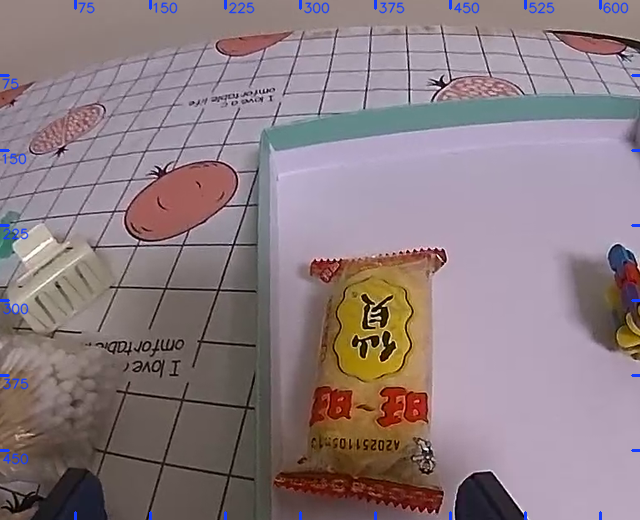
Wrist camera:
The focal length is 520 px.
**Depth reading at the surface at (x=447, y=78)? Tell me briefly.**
The depth is 0.340 m.

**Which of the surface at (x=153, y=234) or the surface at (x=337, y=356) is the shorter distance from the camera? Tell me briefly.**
The surface at (x=337, y=356), it seems.

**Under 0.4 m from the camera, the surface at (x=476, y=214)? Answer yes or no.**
Yes

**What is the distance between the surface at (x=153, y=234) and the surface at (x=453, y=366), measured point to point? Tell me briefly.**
I'd say 0.177 m.

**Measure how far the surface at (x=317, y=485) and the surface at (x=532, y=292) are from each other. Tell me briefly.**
Roughly 0.124 m.

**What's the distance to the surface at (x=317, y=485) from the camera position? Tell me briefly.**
Somewhere near 0.158 m.

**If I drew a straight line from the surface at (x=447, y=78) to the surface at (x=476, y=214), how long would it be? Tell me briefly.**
It comes to 0.140 m.

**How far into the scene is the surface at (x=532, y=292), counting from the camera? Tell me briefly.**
0.212 m from the camera.

